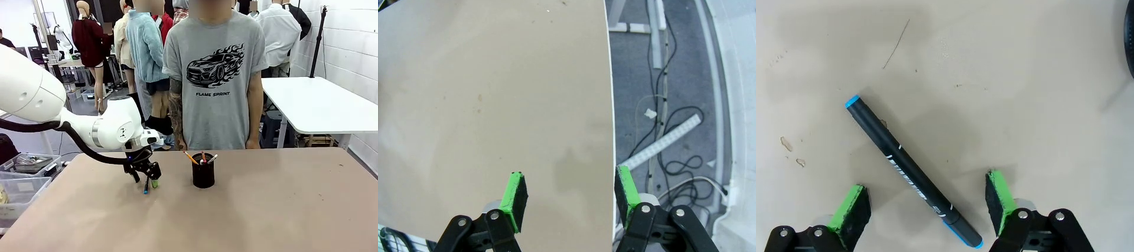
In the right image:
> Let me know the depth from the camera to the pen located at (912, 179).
134 mm
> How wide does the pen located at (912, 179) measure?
10 mm
